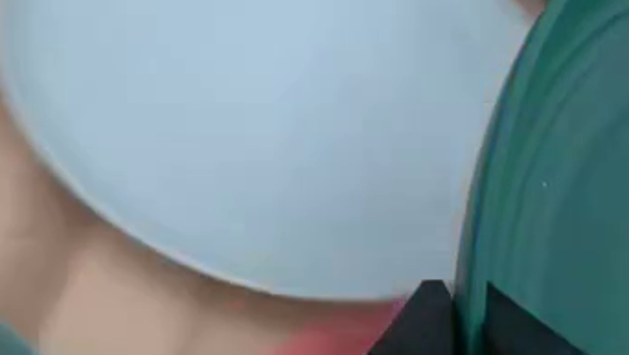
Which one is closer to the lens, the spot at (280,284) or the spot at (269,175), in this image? the spot at (280,284)
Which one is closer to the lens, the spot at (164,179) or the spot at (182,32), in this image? the spot at (164,179)
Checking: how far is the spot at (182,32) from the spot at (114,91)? 1.8 inches
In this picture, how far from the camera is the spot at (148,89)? 10.2 inches
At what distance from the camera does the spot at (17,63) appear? 9.4 inches
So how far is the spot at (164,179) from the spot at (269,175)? 1.6 inches
